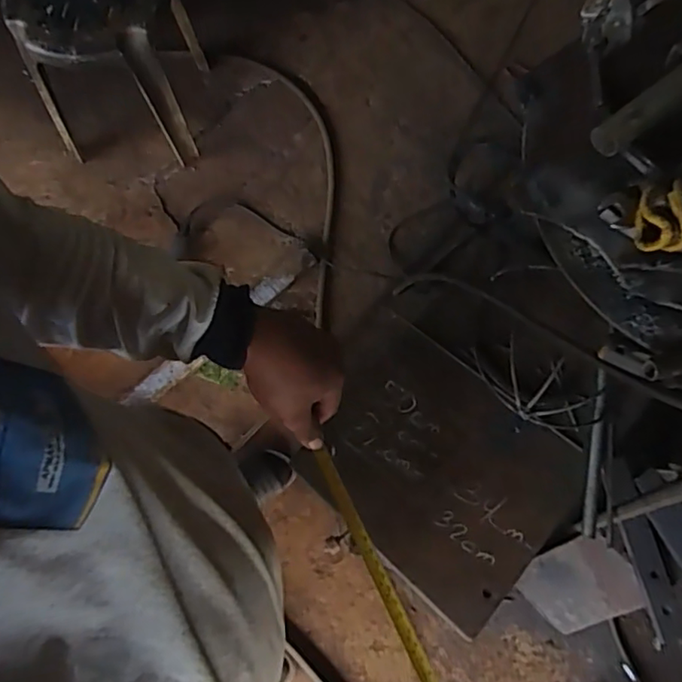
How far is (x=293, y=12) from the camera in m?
1.492

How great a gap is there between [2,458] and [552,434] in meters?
0.771

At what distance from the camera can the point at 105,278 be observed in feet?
1.279

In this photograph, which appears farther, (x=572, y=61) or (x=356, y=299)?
(x=356, y=299)

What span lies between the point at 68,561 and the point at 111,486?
36 millimetres

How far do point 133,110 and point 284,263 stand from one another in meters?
0.534

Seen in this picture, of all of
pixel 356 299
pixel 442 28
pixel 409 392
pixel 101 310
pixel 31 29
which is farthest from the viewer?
pixel 442 28

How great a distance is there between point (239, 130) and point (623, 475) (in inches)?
46.52

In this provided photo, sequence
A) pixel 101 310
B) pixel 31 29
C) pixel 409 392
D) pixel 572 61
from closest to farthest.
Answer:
pixel 101 310, pixel 572 61, pixel 409 392, pixel 31 29

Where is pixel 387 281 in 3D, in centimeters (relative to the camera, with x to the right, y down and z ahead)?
(11.0, -14.5, 139.8)

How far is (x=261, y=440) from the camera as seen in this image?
1.341 metres

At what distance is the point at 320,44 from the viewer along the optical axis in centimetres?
152.3

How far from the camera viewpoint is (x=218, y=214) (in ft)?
4.802

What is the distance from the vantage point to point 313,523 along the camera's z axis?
1.336 metres

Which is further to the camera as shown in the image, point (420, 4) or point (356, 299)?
point (420, 4)

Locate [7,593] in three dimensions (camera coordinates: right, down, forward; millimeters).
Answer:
(-123, 93, 219)

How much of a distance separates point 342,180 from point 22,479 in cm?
137.4

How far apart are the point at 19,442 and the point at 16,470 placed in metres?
0.011

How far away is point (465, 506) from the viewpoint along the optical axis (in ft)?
2.747

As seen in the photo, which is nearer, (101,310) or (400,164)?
(101,310)

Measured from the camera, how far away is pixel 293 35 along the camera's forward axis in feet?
4.976

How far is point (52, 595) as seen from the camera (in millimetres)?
243

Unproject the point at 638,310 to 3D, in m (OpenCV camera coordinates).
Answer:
(0.290, -0.032, 0.585)
